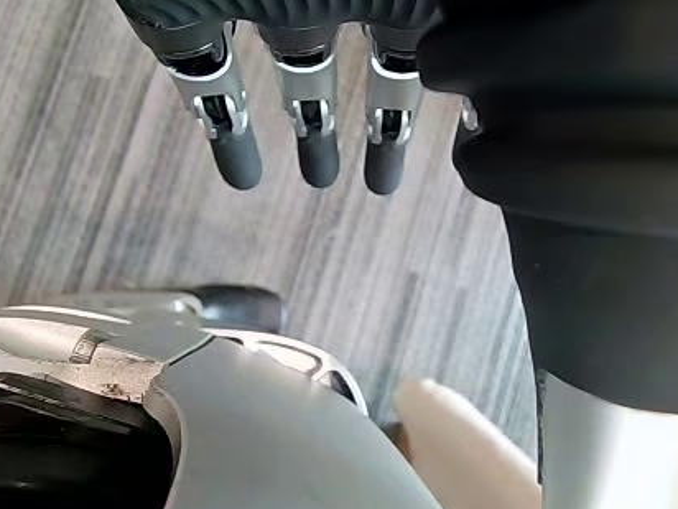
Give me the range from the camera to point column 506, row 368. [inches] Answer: Roughly 25.0 in.
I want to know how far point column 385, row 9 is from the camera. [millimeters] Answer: I'd say 85 mm.
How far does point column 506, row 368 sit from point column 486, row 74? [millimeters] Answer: Around 631 mm.
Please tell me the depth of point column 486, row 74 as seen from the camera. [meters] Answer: That's 0.061 m.
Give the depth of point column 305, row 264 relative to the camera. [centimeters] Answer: Around 61.3 cm.
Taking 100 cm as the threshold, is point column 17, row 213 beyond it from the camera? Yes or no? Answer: no
